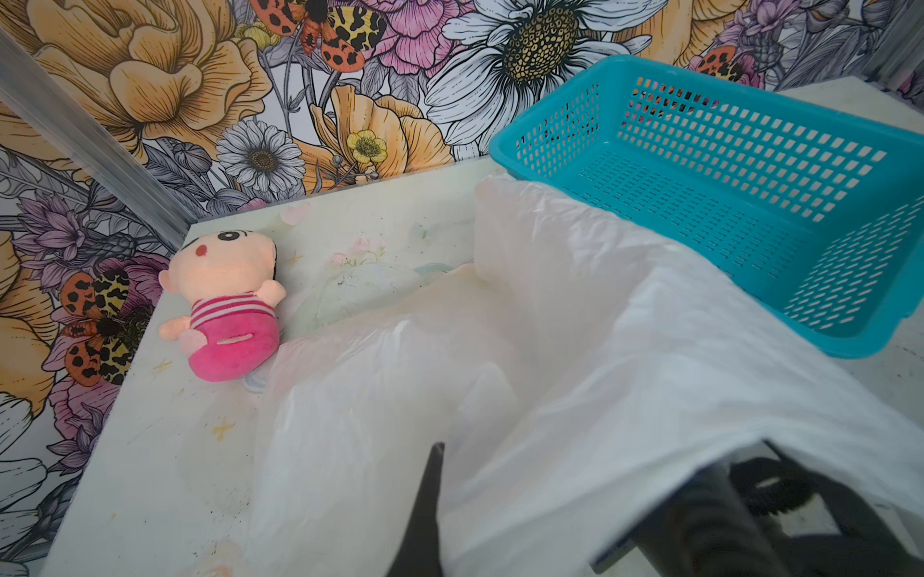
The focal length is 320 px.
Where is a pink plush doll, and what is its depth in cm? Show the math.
Location: (223, 269)
Edges: (221, 381), (223, 231)
Size in the image = sqrt((223 - 221)**2 + (381 - 231)**2) = 150 px
Real size ~ 16.2 cm
Depth = focal length * real size / size in the image = 320 * 16.2 / 150 = 34.6 cm
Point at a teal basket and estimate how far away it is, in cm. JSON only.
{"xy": [784, 185], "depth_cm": 38.2}
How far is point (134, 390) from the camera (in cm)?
38.6
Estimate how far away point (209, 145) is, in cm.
48.7
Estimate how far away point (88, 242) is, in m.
0.431
